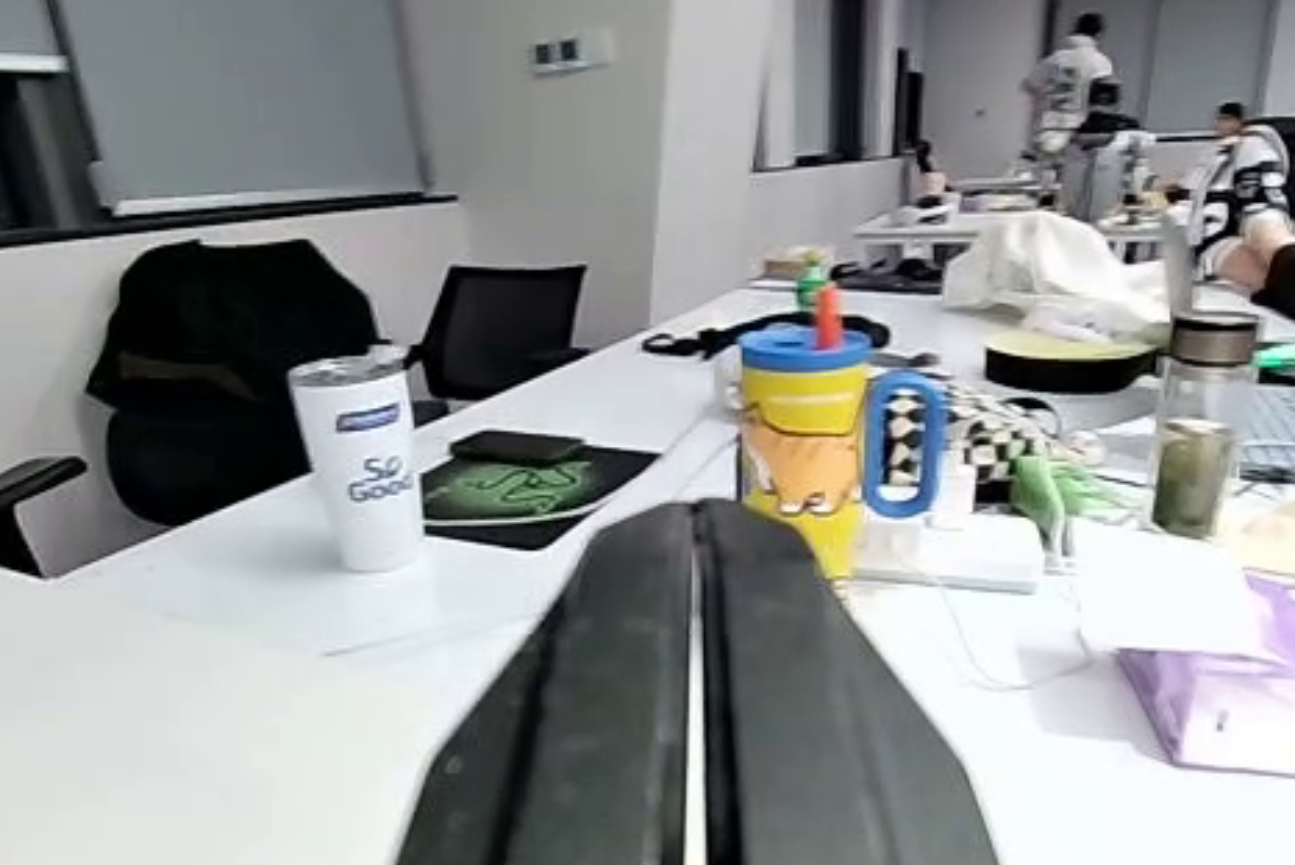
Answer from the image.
The white tumbler at pixel (354, 401) has a width of 8.0 cm.
Seen from the camera, the white tumbler at pixel (354, 401) lies at a depth of 66.0 cm.
The longest measurement of the white tumbler at pixel (354, 401) is around 17.8 cm.
A string stretched from the white tumbler at pixel (354, 401) to the purple tissue pack at pixel (1290, 713) would measure 63.8 cm.
The purple tissue pack at pixel (1290, 713) appears at a camera distance of 43.6 cm.
